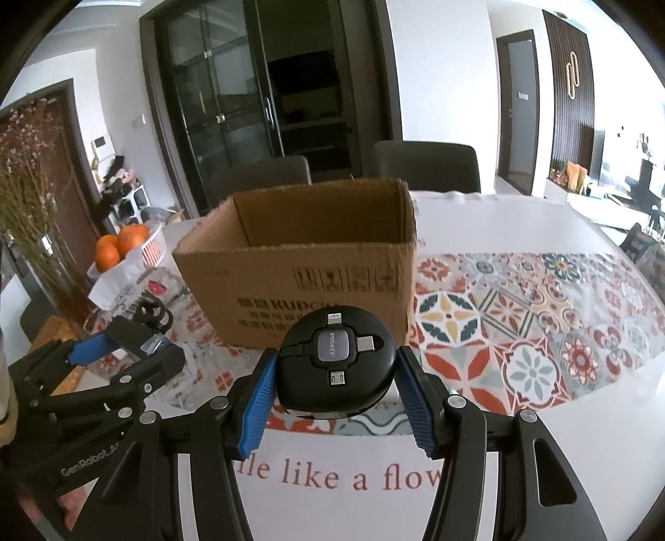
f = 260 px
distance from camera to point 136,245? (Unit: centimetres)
~45.0 cm.
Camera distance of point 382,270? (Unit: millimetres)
~185 mm.
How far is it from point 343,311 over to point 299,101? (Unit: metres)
~3.434 m.
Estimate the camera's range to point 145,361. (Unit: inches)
~4.1 in.
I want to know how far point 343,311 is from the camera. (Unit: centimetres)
~11.9 cm.
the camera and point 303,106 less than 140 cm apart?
Nope.
